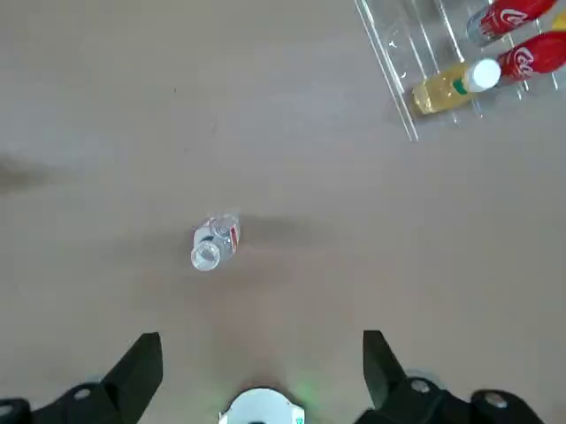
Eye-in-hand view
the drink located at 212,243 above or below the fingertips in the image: Above
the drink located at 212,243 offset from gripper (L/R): Left 9.9 centimetres
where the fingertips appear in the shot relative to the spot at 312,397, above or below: Above
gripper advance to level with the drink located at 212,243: 35.1 centimetres
